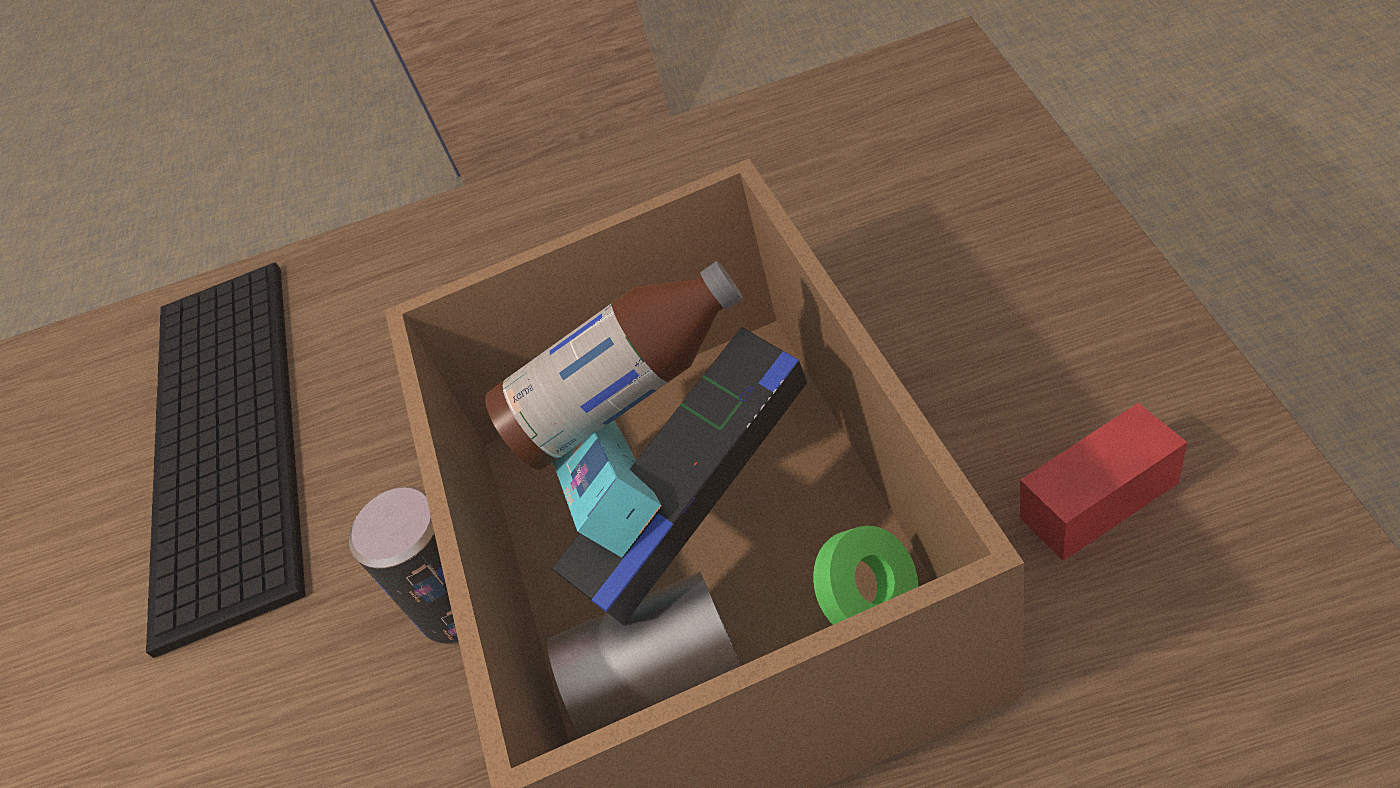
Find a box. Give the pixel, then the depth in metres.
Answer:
(606, 490), 0.647 metres

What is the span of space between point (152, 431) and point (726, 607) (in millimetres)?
619

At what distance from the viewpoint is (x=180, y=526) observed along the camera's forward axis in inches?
36.65

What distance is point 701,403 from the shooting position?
696mm

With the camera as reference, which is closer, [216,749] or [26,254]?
[216,749]

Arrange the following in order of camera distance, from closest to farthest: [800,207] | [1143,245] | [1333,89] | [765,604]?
[765,604], [1143,245], [800,207], [1333,89]

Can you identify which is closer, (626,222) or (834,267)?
(626,222)

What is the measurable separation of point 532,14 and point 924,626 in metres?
1.692

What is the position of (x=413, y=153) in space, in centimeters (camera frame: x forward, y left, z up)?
(243.9, 64.8, 54.4)

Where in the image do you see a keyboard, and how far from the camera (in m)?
(223, 464), 0.967 m

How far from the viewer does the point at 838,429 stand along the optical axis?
857 mm

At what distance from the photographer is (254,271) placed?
114.5cm

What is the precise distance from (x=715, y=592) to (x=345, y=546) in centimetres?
32.6

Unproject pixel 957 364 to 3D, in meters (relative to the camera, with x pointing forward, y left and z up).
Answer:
(0.876, -0.209, 0.024)

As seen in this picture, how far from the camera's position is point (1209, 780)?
0.638 m

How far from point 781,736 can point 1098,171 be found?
5.176ft

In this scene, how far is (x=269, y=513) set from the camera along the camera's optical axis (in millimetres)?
917

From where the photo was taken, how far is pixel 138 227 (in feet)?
8.198

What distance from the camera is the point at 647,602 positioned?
69.5 cm
